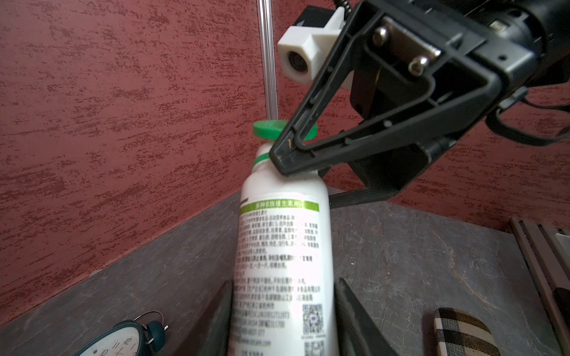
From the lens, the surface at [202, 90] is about 56.0 cm away.
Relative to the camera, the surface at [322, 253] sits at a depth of 8.6 cm.
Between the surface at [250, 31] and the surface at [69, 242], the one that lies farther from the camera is the surface at [250, 31].
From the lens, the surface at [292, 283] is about 7.6 cm away.
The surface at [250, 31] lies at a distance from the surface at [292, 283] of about 76.8 cm.
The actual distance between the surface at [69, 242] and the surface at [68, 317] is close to 13.3 cm.
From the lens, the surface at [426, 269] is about 38.1 cm away.
